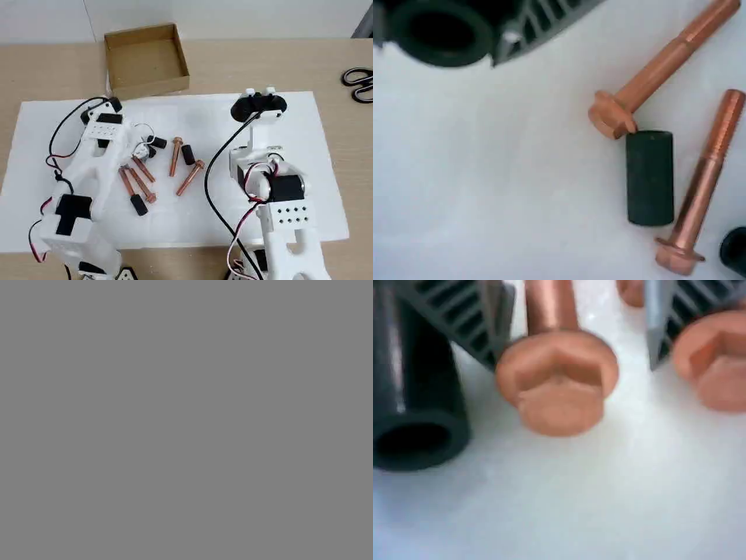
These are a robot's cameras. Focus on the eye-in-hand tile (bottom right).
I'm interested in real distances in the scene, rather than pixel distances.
Give me the direct distance from point (668,436) to point (694,462).
Answer:
18 mm
Does point (684,461) sit beyond the 50 mm mark from the camera?
Answer:
Yes
Distance, point (700,458) to point (720,426)?
Answer:
17 mm
